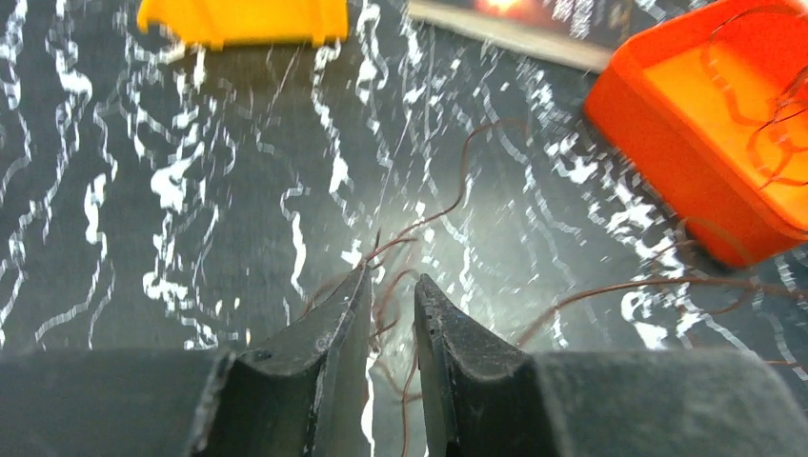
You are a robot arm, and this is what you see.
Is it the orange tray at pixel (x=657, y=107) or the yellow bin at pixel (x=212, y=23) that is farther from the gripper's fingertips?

The yellow bin

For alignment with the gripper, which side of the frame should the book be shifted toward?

Left

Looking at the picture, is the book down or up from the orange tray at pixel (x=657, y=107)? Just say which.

Up

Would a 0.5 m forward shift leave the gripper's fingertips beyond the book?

Yes

